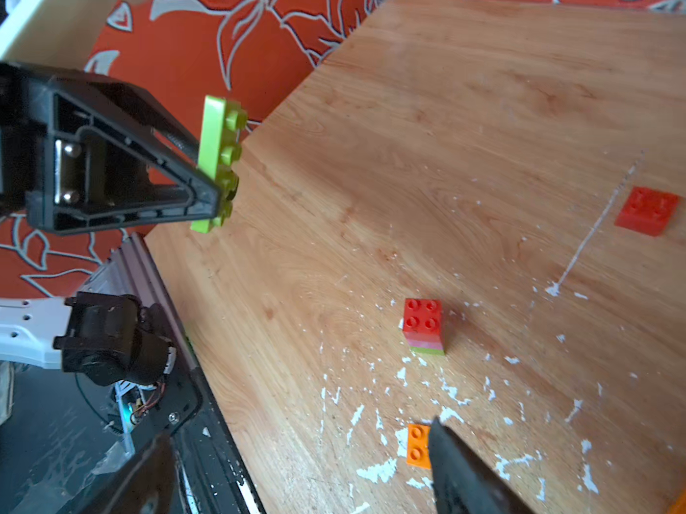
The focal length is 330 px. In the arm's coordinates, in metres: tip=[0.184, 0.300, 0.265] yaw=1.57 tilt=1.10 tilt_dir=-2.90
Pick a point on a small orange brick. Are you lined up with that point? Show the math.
Small orange brick: at (418, 445)
Spot straight below the gripper: (424, 478)
Error right in the image: about 0.000 m
Error up in the image: about 0.023 m
Image right, in the arm's axes = (cos(yaw), sin(yaw)) = (cos(1.57), sin(1.57)) = (0.001, 1.000)
Image up, in the arm's axes = (-sin(yaw), cos(yaw)) = (-1.000, 0.001)
Move = error right * image right + error up * image up = 0.000 * (0.001, 1.000) + 0.023 * (-1.000, 0.001) = (-0.023, 0.000) m
Target = tip + move = (0.184, 0.300) + (-0.023, 0.000) = (0.161, 0.300) m
Distance to move = sqrt((-0.023)^2 + 0.000^2) = 0.023 m
Lined up (within 0.02 m)? 0.023 >= 0.02, so no
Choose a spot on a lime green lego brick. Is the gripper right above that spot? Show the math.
Lime green lego brick: at (219, 159)
Spot straight below the gripper: (424, 478)
Error right in the image: about -0.040 m
Error up in the image: about 0.117 m
Image right, in the arm's axes = (cos(yaw), sin(yaw)) = (cos(1.57), sin(1.57)) = (0.001, 1.000)
Image up, in the arm's axes = (-sin(yaw), cos(yaw)) = (-1.000, 0.001)
Move = error right * image right + error up * image up = -0.040 * (0.001, 1.000) + 0.117 * (-1.000, 0.001) = (-0.117, -0.040) m
Target = tip + move = (0.184, 0.300) + (-0.117, -0.040) = (0.067, 0.260) m
Distance to move = sqrt((-0.117)^2 + (-0.040)^2) = 0.124 m
Lined up (within 0.02 m)? 0.124 >= 0.02, so no
